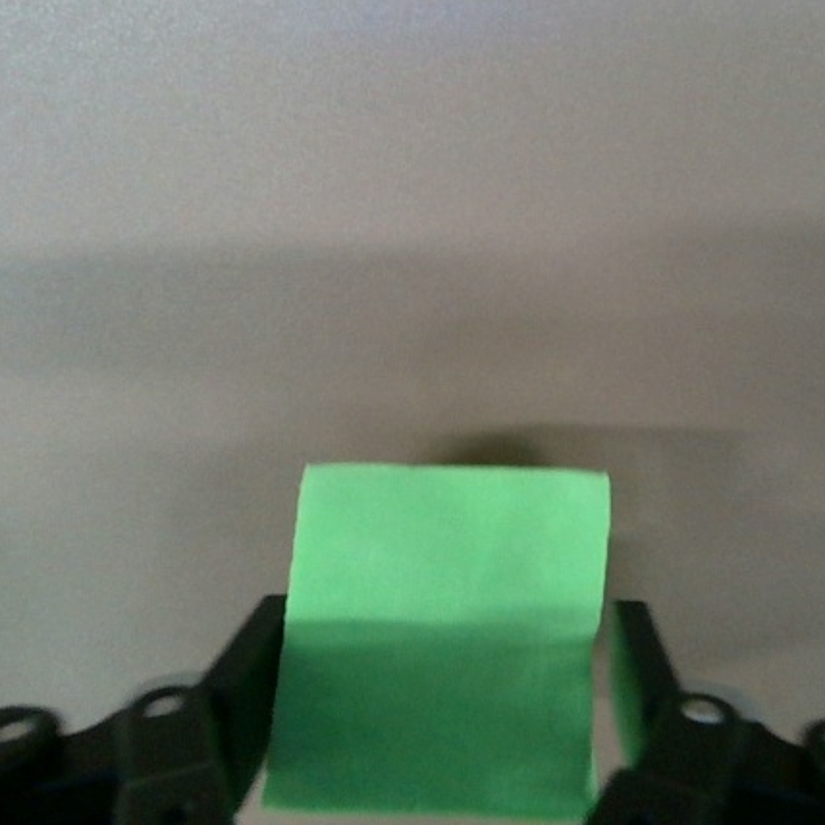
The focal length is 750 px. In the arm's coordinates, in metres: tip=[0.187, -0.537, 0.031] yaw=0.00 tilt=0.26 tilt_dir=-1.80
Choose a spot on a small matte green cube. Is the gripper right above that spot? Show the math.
Small matte green cube: at (438, 662)
Going straight down, the gripper lands at: (454, 653)
Error right in the image ≈ 0.001 m
Error up in the image ≈ 0.021 m
Image right, in the arm's axes = (cos(yaw), sin(yaw)) = (cos(0.00), sin(0.00)) = (1.000, 0.000)
Image up, in the arm's axes = (-sin(yaw), cos(yaw)) = (0.000, 1.000)
Move = error right · image right + error up · image up = 0.001 · (1.000, 0.000) + 0.021 · (0.000, 1.000) = (0.001, 0.021) m
Target = tip + move = (0.187, -0.537) + (0.001, 0.021) = (0.188, -0.516) m
Distance to move = √(0.001² + 0.021²) = 0.021 m
Lined up (within 0.02 m)? 0.021 ≥ 0.02, so no
